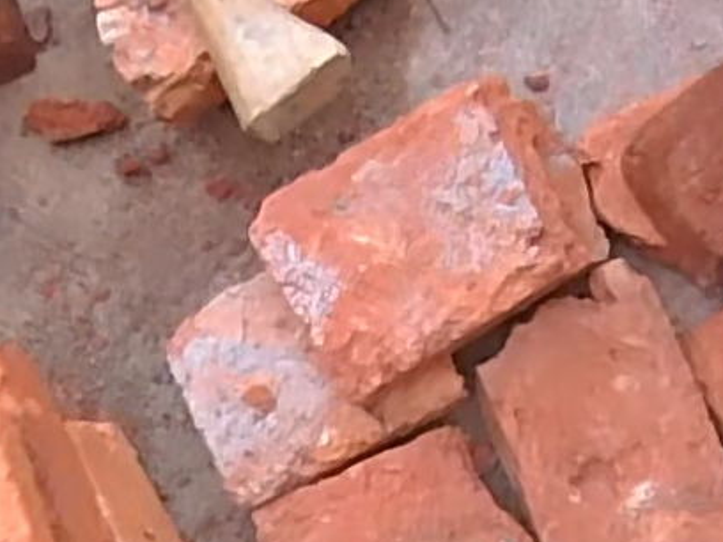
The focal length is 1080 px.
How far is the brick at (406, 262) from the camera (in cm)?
53.8
